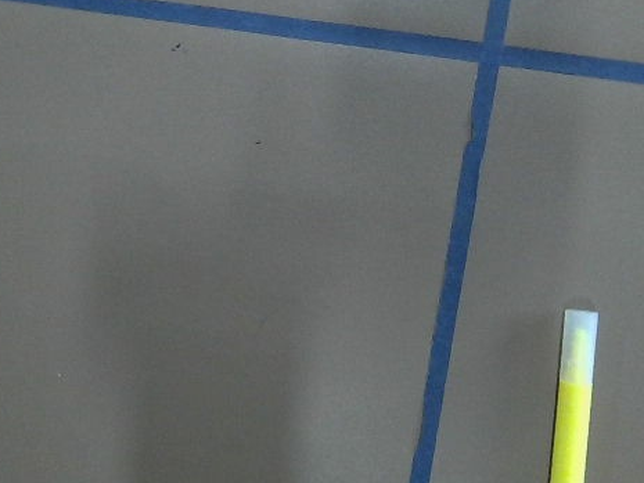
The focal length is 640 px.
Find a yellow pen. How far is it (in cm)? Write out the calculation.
Location: (569, 446)
Edges: (551, 443), (588, 446)
Span in the image = √((588 − 551)² + (446 − 443)²) = 37 px
Real span ≈ 1.8 cm
Distance from the camera = focal length × real span ÷ span in the image = 640 × 1.8 ÷ 37 = 31.1 cm
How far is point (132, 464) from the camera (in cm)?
34.2
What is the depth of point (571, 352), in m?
0.321
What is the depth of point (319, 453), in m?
0.334
